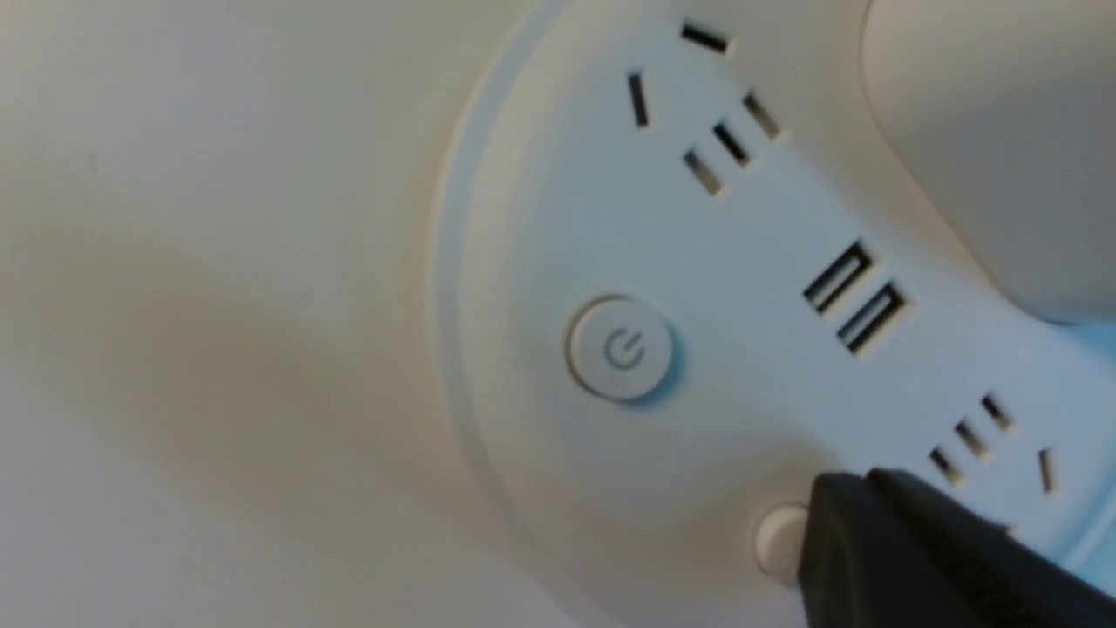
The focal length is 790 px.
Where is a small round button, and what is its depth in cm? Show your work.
Position in the image: (775, 542)
Endpoints: (773, 577), (784, 504)
Apparent size = √((784 - 773)² + (577 - 504)²) = 74 px
True size ≈ 1.1 cm
Distance from the camera = focal length × true size / apparent size = 790 × 1.1 / 74 = 11.7 cm
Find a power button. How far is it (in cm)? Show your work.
Position in the image: (622, 349)
Endpoints: (573, 326), (667, 373)
Apparent size = √((667 - 573)² + (373 - 326)²) = 105 px
True size ≈ 1.6 cm
Distance from the camera = focal length × true size / apparent size = 790 × 1.6 / 105 = 12.0 cm
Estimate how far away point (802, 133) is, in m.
0.12
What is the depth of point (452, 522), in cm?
14.1
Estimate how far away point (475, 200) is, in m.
0.11
